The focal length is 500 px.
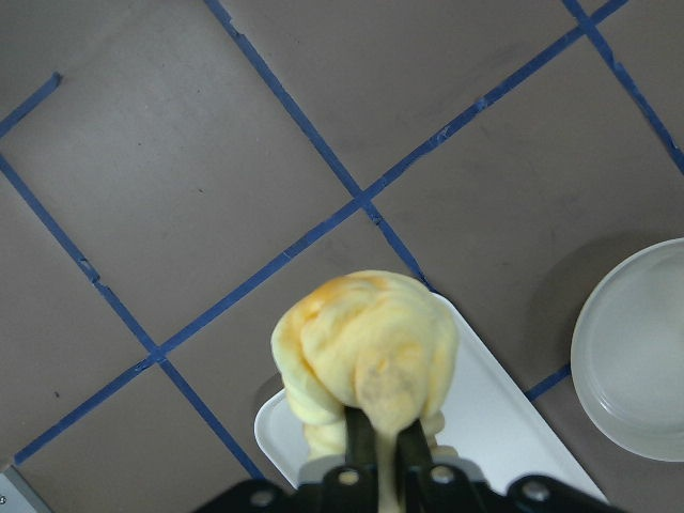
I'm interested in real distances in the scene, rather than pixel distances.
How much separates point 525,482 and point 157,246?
1.333ft

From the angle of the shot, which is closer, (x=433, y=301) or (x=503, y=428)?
(x=433, y=301)

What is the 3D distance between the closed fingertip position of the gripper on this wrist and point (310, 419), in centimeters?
2.3

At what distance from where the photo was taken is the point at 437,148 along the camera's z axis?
1.423 ft

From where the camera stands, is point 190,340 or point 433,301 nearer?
point 433,301

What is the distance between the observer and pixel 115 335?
464 millimetres

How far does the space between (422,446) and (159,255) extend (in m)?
0.377

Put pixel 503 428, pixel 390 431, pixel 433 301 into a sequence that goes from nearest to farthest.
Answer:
pixel 390 431
pixel 433 301
pixel 503 428

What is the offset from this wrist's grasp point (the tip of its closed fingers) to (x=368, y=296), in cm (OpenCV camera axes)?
(-0.4, -4.4, 1.1)

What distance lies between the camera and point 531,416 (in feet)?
1.492

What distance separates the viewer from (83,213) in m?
0.451

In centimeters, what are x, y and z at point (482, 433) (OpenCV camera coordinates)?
(12.8, 16.4, 46.1)

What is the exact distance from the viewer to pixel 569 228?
0.438m

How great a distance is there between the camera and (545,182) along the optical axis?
0.434 meters

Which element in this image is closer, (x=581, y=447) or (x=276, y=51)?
(x=276, y=51)

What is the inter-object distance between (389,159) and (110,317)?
0.295 meters

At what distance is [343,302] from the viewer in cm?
16.9

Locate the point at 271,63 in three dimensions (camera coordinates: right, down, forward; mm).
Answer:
(-62, -167, 429)

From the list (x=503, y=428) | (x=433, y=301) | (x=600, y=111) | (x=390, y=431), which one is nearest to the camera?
(x=390, y=431)

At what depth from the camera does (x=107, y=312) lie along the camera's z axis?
46.1 cm

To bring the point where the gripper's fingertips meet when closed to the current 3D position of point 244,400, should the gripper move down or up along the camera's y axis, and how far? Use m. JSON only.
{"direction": "down", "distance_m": 0.077}

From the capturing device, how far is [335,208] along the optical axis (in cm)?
44.3

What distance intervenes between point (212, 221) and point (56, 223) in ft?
0.473

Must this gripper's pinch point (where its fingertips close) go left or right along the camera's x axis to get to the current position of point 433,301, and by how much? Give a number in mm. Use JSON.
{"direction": "right", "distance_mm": 21}

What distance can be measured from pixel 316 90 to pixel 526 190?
203 millimetres

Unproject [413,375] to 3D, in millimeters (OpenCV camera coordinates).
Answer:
(21, 37, 154)

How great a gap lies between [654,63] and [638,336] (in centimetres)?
23.6
